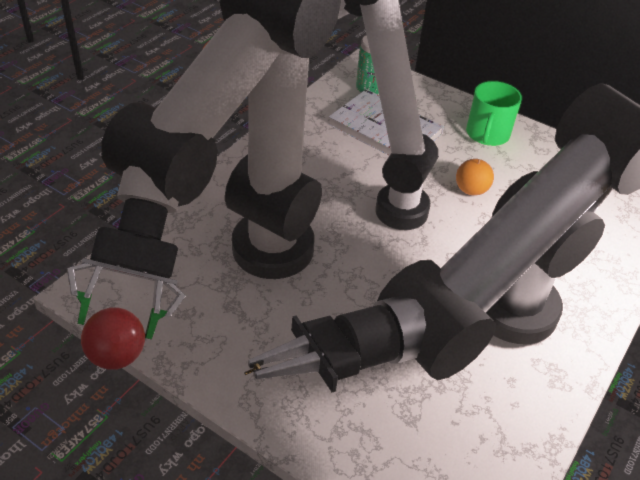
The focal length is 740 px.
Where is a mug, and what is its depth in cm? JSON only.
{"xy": [490, 118], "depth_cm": 139.2}
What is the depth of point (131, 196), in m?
0.941
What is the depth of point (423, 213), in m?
1.264
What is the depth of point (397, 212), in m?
1.259
